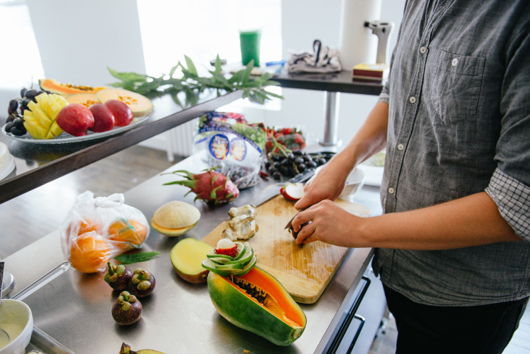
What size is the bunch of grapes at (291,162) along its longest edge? 0.19 m
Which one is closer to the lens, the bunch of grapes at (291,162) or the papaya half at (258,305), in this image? The papaya half
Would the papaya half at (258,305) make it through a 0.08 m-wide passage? No
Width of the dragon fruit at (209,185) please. 0.08 m
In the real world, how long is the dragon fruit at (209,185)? 0.18 m
